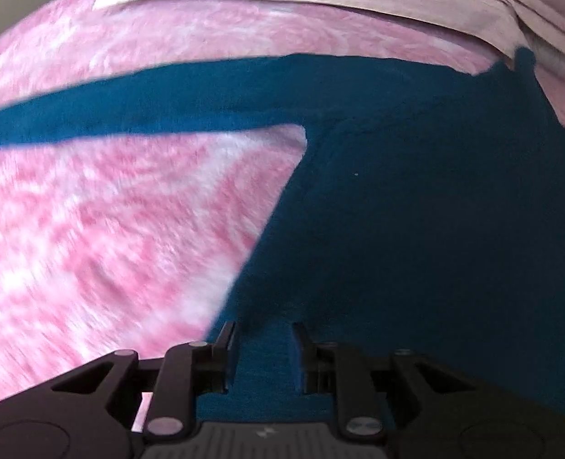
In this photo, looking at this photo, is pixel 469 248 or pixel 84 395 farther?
pixel 469 248

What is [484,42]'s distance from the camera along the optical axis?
0.426 meters

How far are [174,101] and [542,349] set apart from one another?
0.364m

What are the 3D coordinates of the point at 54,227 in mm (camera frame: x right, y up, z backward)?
(-168, 4, -213)

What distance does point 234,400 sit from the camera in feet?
0.504

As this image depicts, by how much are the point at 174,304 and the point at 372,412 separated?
148 mm

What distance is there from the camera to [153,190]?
23.8 cm

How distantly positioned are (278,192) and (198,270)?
0.081 meters

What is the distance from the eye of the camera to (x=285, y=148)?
0.890 feet

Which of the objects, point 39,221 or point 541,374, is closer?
point 541,374

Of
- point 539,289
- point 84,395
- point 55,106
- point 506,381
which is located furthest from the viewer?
point 55,106

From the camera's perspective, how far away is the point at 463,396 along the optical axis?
0.211 ft

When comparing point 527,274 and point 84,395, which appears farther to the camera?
point 527,274

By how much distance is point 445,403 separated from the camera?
0.207 ft

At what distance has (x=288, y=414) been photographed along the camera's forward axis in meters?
0.151

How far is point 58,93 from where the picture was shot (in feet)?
1.029

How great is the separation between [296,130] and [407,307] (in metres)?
0.174

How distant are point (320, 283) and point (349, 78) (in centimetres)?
23.2

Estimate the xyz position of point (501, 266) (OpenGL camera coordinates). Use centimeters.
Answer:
(15.6, -2.3, -20.5)

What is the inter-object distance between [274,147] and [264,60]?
0.442 ft

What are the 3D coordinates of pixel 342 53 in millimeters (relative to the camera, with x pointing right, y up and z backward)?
(77, 222, -383)

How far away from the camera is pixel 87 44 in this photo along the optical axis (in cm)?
40.4

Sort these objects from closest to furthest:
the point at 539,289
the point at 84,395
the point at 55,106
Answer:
the point at 84,395 < the point at 539,289 < the point at 55,106
